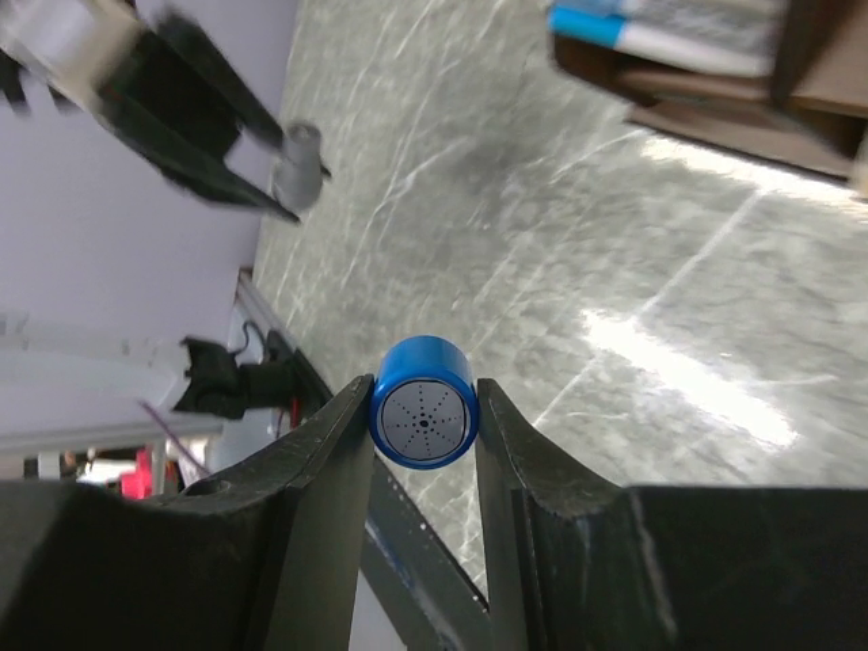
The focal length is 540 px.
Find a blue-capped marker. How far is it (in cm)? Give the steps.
Pixel: (423, 403)
Edge pixels: (372, 402), (476, 402)
Size in the image = 476 − 372 = 104 px
True size ≈ 2.5 cm
Distance from the camera = focal length × true size ÷ size in the image = 540 × 2.5 ÷ 104 = 13.0 cm
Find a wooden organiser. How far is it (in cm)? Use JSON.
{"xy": [803, 115], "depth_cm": 17.2}
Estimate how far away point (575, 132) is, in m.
0.342
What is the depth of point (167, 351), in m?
0.581
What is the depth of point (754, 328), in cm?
25.5
